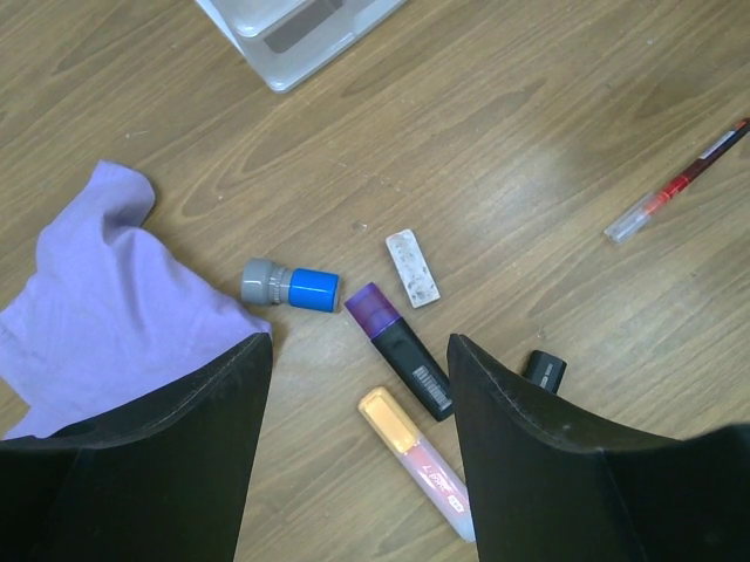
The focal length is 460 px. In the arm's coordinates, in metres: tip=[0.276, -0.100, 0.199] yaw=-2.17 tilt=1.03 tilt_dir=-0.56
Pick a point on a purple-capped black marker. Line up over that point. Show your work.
Purple-capped black marker: at (389, 333)
Spot straight below the gripper: (388, 351)
Offset right in the image ≈ 0.001 m
Offset up in the image ≈ 0.013 m
Image right, in the arm's axes = (cos(yaw), sin(yaw)) = (cos(-2.17), sin(-2.17)) = (-0.564, -0.826)
Image up, in the arm's axes = (-sin(yaw), cos(yaw)) = (0.826, -0.564)
Move = offset right × image right + offset up × image up = 0.001 × (-0.564, -0.826) + 0.013 × (0.826, -0.564) = (0.010, -0.008) m
Target = tip + move = (0.276, -0.100) + (0.010, -0.008) = (0.286, -0.108) m
Length of the move = √(0.010² + (-0.008)²) = 0.013 m
Lined up to begin with (within 0.02 m)? 0.013 < 0.02, so yes
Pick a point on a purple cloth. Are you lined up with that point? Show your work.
Purple cloth: at (113, 321)
Spot straight below the gripper: (388, 351)
Offset right in the image ≈ -0.184 m
Offset up in the image ≈ 0.021 m
Image right, in the arm's axes = (cos(yaw), sin(yaw)) = (cos(-2.17), sin(-2.17)) = (-0.564, -0.826)
Image up, in the arm's axes = (-sin(yaw), cos(yaw)) = (0.826, -0.564)
Move = offset right × image right + offset up × image up = -0.184 × (-0.564, -0.826) + 0.021 × (0.826, -0.564) = (0.121, 0.140) m
Target = tip + move = (0.276, -0.100) + (0.121, 0.140) = (0.397, 0.040) m
Length of the move = √(0.121² + 0.140²) = 0.185 m
Lined up (within 0.02 m)? 0.185 ≥ 0.02, so no
